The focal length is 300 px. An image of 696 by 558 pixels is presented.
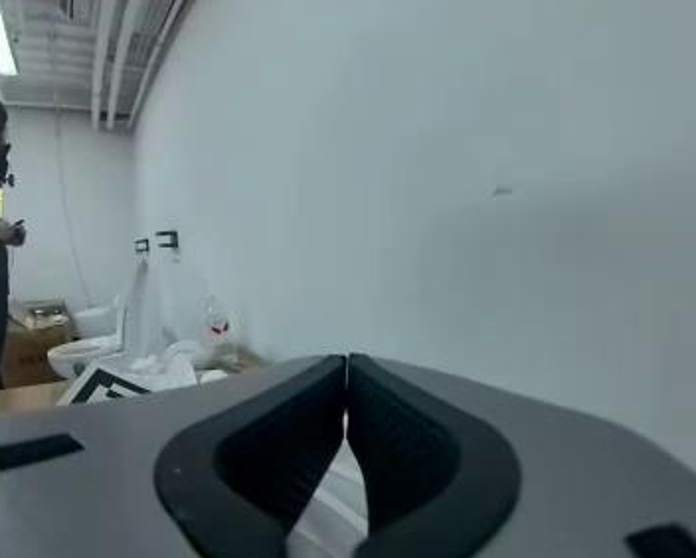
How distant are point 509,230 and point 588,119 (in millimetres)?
177

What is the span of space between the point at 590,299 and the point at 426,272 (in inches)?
9.59

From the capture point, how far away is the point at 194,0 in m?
1.193

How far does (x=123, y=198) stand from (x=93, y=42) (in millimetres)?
1805

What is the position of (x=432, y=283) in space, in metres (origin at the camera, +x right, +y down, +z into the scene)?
(0.136, 0.010, 0.480)

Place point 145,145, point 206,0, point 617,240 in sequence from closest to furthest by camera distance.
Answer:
point 617,240
point 206,0
point 145,145

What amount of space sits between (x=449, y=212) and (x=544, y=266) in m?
0.157

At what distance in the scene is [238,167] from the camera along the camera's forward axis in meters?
0.917

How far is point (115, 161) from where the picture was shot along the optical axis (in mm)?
2979

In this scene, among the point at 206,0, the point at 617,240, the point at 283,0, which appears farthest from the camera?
the point at 206,0

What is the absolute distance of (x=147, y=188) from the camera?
2276 mm

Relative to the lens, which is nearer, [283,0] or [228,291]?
[283,0]

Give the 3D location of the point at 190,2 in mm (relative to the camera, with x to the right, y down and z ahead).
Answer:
(-1023, -1666, 1244)

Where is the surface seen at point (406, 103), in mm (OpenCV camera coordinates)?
(100, -293, 442)

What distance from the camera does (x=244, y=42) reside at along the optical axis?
2.645 ft

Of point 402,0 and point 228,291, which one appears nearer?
point 402,0

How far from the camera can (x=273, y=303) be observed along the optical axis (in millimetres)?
863

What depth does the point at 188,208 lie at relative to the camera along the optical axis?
4.496 ft

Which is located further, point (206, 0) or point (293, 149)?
point (206, 0)

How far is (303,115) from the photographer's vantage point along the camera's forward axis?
25.12 inches

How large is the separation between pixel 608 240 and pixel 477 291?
190mm

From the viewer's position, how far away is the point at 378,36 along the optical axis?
44.6 cm

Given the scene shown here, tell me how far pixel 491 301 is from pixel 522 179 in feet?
0.585
